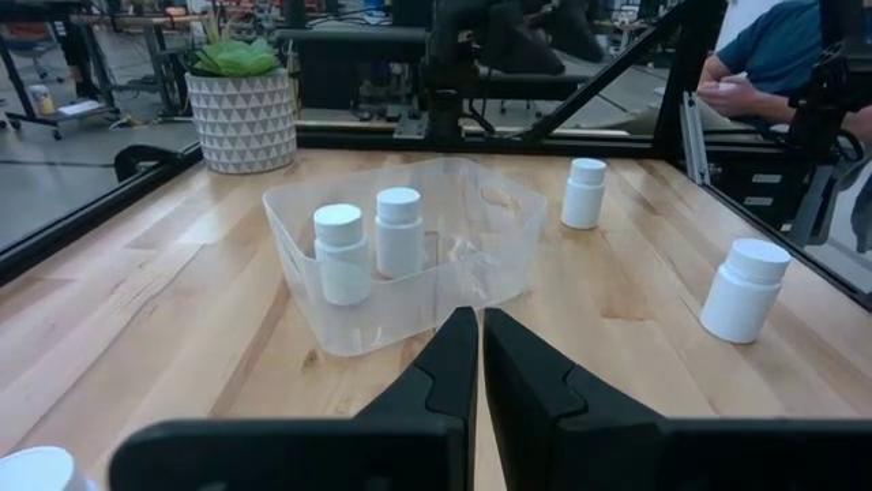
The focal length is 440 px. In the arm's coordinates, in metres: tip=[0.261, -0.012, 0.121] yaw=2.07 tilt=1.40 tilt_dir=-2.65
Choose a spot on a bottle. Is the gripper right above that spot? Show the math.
Bottle: at (745, 287)
Going straight down, the gripper lands: below the picture
Offset right in the picture ~ 0.211 m
Offset up in the picture ~ 0.174 m
Picture right, in the arm's axes = (cos(yaw), sin(yaw)) = (cos(2.07), sin(2.07)) = (-0.479, 0.878)
Picture up, in the arm's axes = (-sin(yaw), cos(yaw)) = (-0.878, -0.479)
Move = offset right * picture right + offset up * picture up = 0.211 * (-0.479, 0.878) + 0.174 * (-0.878, -0.479) = (-0.254, 0.102) m
Target = tip + move = (0.261, -0.012) + (-0.254, 0.102) = (0.007, 0.090) m
Distance to move = sqrt((-0.254)**2 + 0.102**2) = 0.274 m
Lined up (within 0.02 m)? 0.274 >= 0.02, so no
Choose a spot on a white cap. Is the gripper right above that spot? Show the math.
White cap: at (337, 218)
Going straight down, the gripper lands: below the picture
Offset right in the picture ~ -0.083 m
Offset up in the picture ~ 0.199 m
Picture right, in the arm's axes = (cos(yaw), sin(yaw)) = (cos(2.07), sin(2.07)) = (-0.479, 0.878)
Picture up, in the arm's axes = (-sin(yaw), cos(yaw)) = (-0.878, -0.479)
Move = offset right * picture right + offset up * picture up = -0.083 * (-0.479, 0.878) + 0.199 * (-0.878, -0.479) = (-0.135, -0.168) m
Target = tip + move = (0.261, -0.012) + (-0.135, -0.168) = (0.126, -0.180) m
Distance to move = sqrt((-0.135)**2 + (-0.168)**2) = 0.216 m
Lined up (within 0.02 m)? 0.216 >= 0.02, so no
